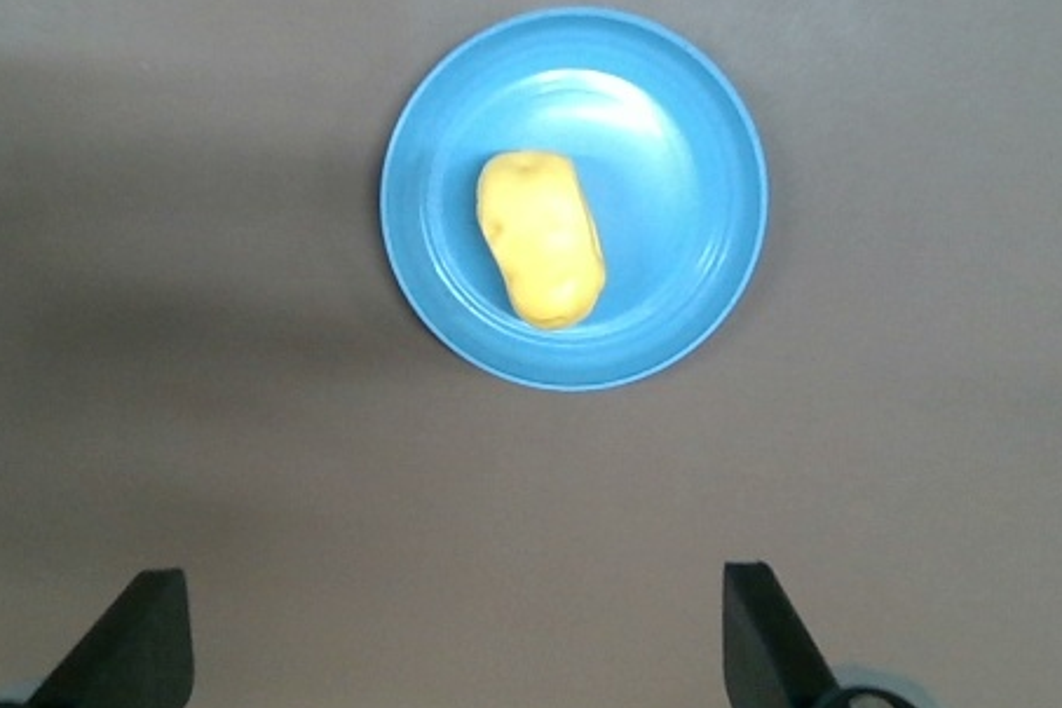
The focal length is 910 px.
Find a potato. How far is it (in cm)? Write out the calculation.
Pixel: (540, 237)
Endpoints: (509, 152), (574, 323)
Size in pixels = sqrt((574 - 509)**2 + (323 - 152)**2) = 183 px
Actual size ~ 8.9 cm
Depth = focal length * actual size / size in pixels = 910 * 8.9 / 183 = 44.3 cm
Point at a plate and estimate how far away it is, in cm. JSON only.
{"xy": [697, 111], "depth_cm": 45.5}
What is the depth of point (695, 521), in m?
0.511
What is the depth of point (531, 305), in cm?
44.4
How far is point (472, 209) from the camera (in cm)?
47.4
